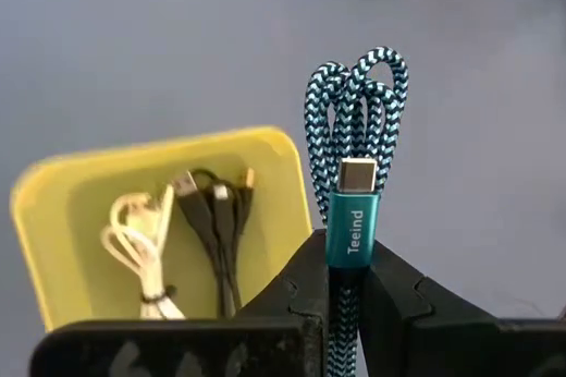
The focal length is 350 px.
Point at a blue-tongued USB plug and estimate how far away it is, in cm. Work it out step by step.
Pixel: (353, 211)
Edge pixels: (347, 268), (358, 158)
Span in the image = sqrt((358 - 347)^2 + (268 - 158)^2) = 111 px
True span: about 2.5 cm
Distance = focal length * true span / span in the image = 350 * 2.5 / 111 = 7.9 cm
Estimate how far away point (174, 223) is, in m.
0.232
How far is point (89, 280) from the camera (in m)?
0.210
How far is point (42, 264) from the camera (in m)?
0.152
